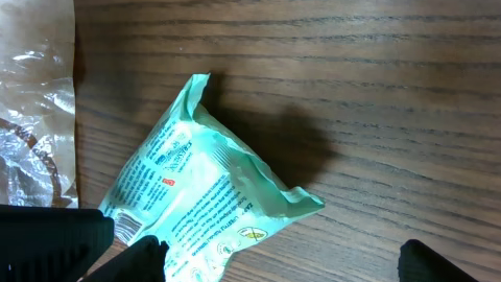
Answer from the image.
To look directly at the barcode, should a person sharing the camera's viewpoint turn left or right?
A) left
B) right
A
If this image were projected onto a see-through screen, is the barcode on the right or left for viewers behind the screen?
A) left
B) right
B
